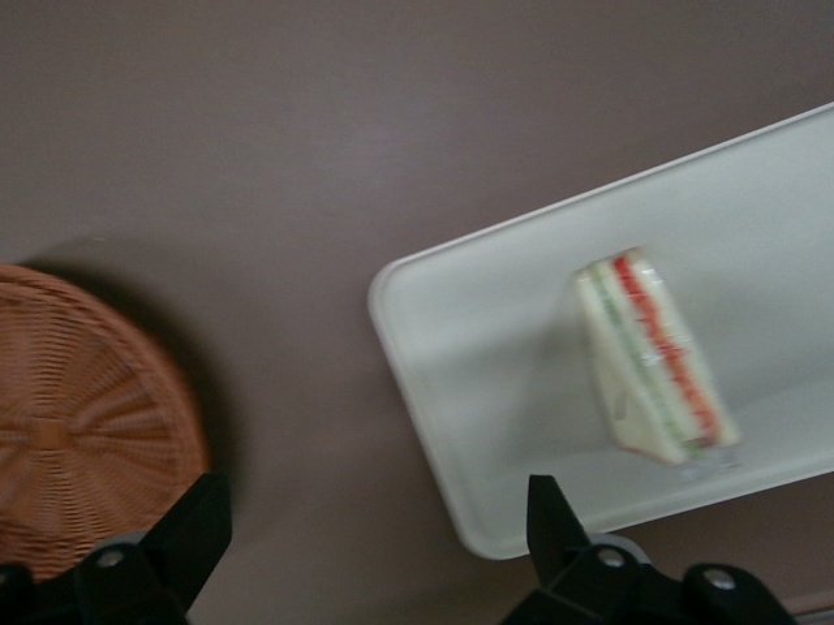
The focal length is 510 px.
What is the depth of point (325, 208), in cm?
37.0
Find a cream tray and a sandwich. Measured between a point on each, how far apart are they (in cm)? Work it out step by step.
Cream tray: at (494, 339), depth ~ 38.3 cm
Sandwich: at (652, 358), depth ~ 31.5 cm
Offset in the image plane ~ 8.9 cm
Depth offset = 38.3 - 31.5 = 6.8 cm
Total distance = sqrt(offset in the image plane**2 + depth offset**2) = sqrt(8.9**2 + 6.8**2) = 11.2 cm
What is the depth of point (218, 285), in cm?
38.8
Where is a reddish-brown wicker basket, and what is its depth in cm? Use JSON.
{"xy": [78, 430], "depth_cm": 41.1}
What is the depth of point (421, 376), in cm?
39.3
